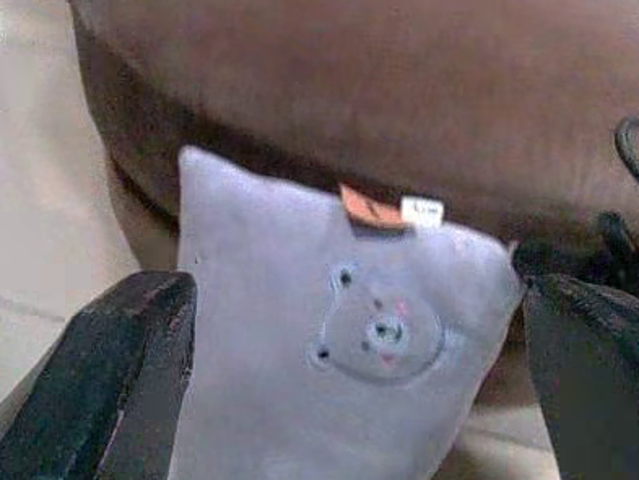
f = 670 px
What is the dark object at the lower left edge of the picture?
One of your gripper's fingers
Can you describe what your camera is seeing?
A pale grey pillow with a bear face on it is between two dark gripper fingers, in front of a large brown surface.
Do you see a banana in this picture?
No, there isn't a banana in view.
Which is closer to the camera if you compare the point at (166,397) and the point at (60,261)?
the point at (166,397)
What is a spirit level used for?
It's used to check whether a surface is perfectly horizontal or vertical.
